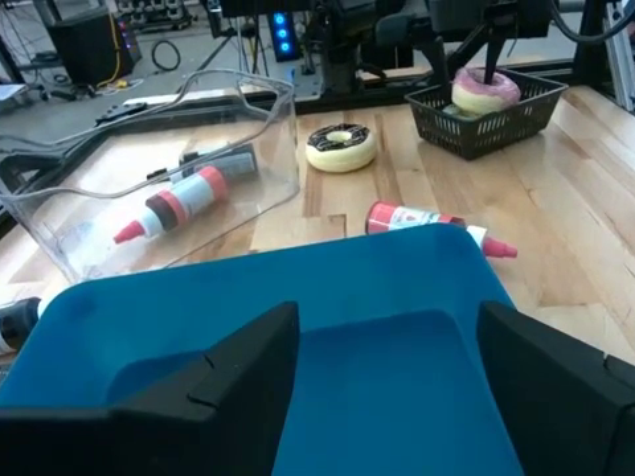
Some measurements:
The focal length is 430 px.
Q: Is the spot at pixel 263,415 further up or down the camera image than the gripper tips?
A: In the camera image, the spot at pixel 263,415 appears further down.
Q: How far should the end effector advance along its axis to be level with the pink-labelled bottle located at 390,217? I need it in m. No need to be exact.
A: Estimated 0.24 metres.
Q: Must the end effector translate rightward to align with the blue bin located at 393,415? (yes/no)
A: yes
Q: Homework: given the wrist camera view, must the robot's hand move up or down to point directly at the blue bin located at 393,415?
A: Move the hand down.
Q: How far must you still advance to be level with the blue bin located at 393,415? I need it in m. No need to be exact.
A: Close to 0.10 metres.
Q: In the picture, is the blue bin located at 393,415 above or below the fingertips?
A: The blue bin located at 393,415 appears below the fingertips in the picture.
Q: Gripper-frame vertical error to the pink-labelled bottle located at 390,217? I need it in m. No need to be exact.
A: The gripper should go 0.04 metres down.
